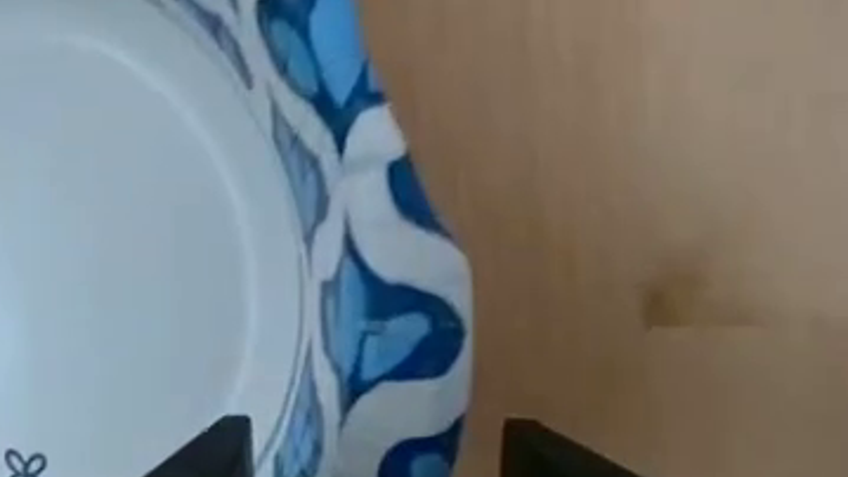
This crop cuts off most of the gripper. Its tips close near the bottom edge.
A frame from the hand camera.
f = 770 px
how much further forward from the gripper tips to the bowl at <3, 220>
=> Roughly 6 cm.
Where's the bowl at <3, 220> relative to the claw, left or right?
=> I'm going with left.
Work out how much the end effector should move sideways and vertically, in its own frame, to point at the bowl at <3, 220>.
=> Shift 8 cm to the left and 2 cm up.
